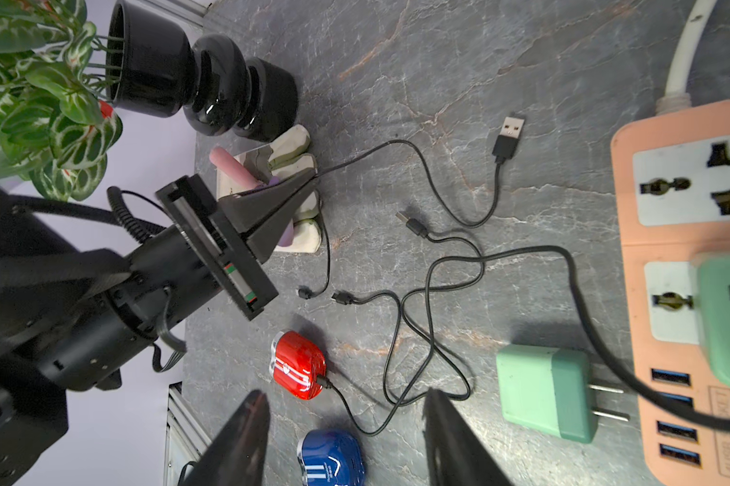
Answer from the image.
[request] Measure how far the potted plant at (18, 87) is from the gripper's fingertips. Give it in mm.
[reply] approximately 293 millimetres
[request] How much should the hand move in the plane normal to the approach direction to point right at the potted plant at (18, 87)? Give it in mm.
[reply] left 226 millimetres and up 69 millimetres
